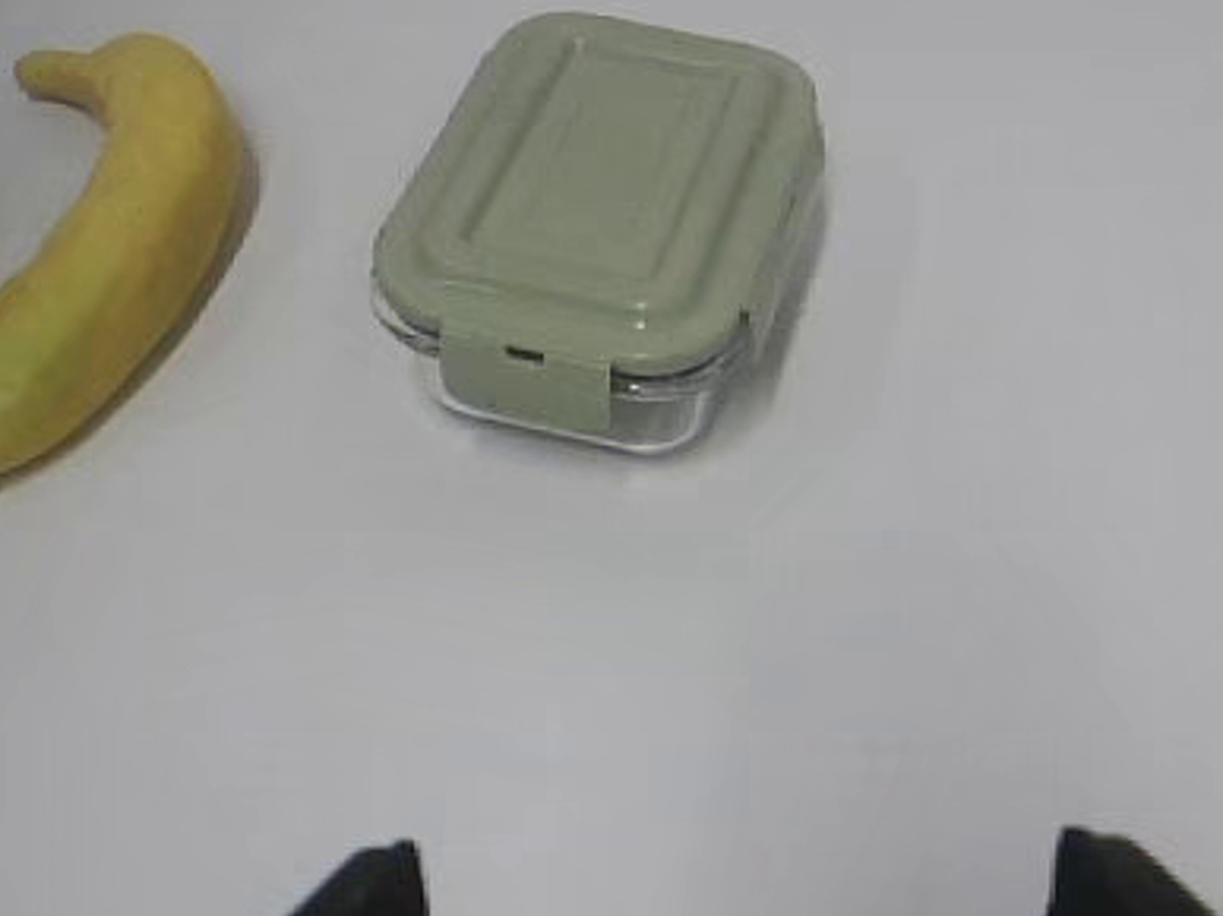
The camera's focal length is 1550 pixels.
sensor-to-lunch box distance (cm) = 42.5
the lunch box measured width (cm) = 11.1
